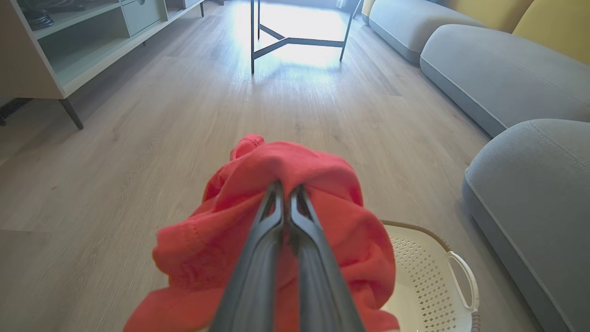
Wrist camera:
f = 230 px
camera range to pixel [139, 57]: 137.6cm
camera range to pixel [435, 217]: 70.5cm
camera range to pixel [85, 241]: 57.1cm
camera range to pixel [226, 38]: 173.8cm
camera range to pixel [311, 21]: 228.5cm
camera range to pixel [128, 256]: 55.5cm
